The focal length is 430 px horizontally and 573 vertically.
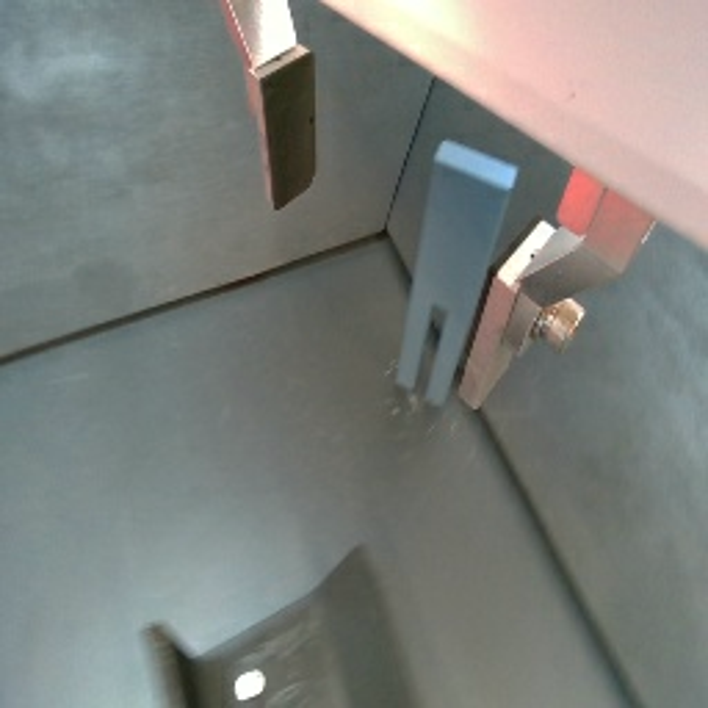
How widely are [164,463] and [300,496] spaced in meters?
0.096

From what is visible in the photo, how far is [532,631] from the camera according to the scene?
10.21 inches

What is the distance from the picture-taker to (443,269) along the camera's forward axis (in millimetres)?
258

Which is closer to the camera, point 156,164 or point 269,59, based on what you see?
point 269,59

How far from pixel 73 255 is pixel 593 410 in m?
0.380

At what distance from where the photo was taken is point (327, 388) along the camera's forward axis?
33.3 cm

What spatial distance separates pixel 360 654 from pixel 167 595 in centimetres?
12.0

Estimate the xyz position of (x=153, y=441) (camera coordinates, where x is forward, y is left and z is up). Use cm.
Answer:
(30.7, 13.7, -4.5)

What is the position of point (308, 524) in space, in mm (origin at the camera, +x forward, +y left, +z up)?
(284, 24, -82)

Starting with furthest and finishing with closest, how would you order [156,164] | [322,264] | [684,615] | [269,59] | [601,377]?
[322,264], [156,164], [601,377], [684,615], [269,59]

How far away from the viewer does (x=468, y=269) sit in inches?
9.82

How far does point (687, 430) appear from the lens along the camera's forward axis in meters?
0.242

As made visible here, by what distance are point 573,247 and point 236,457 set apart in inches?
10.12

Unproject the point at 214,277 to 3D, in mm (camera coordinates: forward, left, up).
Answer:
(365, 111, 50)

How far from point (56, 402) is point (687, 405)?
0.414 meters

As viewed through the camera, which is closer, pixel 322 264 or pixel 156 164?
pixel 156 164

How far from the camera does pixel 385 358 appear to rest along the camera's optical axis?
34.9cm

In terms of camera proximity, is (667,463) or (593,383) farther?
(593,383)

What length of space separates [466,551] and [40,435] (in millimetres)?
301

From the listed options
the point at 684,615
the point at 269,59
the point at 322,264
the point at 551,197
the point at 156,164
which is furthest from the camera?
the point at 322,264

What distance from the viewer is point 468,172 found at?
0.216 metres

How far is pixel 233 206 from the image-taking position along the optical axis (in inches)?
14.21

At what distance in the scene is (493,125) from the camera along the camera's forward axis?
352 millimetres
